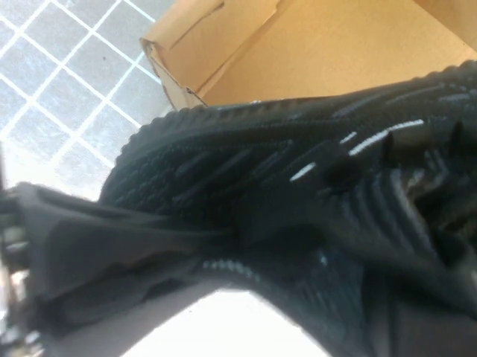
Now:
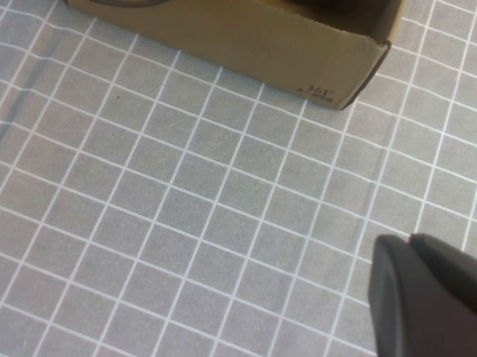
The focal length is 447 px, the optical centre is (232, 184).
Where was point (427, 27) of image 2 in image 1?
out of view
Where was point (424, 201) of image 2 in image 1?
out of view
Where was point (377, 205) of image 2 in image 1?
out of view
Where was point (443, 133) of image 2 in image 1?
out of view
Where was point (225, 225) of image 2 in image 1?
out of view
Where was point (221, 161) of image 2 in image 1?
out of view
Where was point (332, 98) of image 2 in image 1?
out of view
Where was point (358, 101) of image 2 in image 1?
out of view
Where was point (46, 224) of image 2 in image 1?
out of view
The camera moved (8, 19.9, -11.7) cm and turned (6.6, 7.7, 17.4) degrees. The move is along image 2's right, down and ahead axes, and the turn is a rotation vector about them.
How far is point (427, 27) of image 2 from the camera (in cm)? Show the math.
Match in image 1: out of view, so can't triangulate
Depth ~ 50.3 cm
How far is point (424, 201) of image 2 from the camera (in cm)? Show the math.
Match in image 1: out of view, so can't triangulate
Depth ~ 45.0 cm
